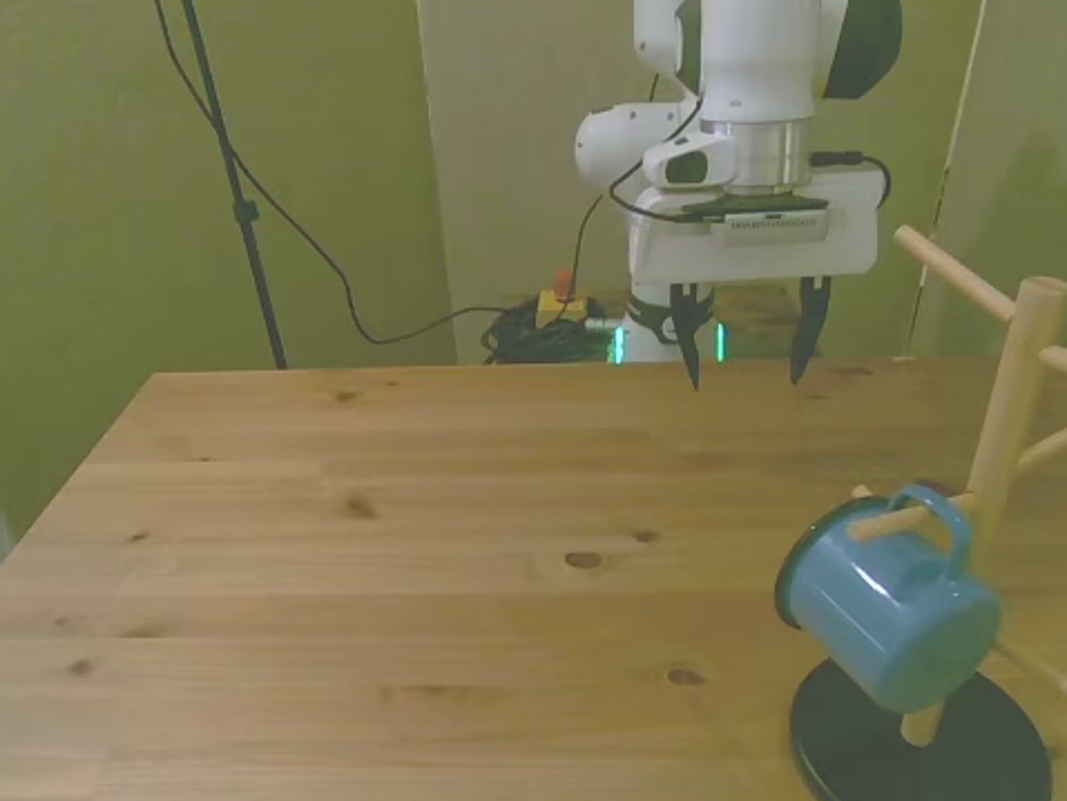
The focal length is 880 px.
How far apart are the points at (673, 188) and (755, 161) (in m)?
0.063
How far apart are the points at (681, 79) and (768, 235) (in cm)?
14.5
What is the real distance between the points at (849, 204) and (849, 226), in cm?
1.8
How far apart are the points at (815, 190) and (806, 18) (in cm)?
12.6
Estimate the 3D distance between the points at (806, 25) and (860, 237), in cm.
16.9
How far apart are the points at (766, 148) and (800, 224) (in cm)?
7.9
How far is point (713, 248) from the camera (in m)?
0.702
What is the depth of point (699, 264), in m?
0.707
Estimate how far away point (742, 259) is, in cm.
70.5
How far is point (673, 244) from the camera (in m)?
0.700
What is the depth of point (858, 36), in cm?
68.5
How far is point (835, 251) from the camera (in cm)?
70.2
